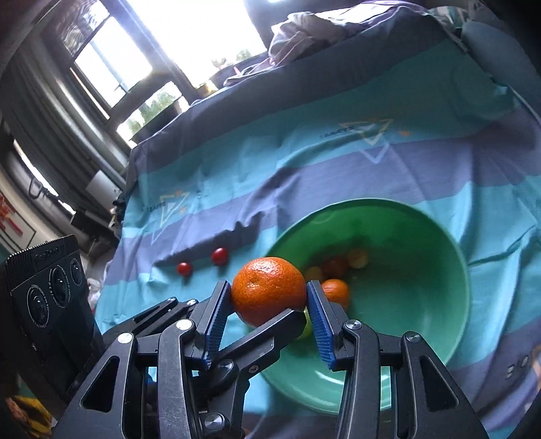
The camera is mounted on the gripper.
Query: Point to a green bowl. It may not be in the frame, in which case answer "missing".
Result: [446, 270]
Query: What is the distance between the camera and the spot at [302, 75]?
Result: It's roughly 44.0 centimetres from the lens.
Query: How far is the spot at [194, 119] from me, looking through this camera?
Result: Depth: 55.7 centimetres.
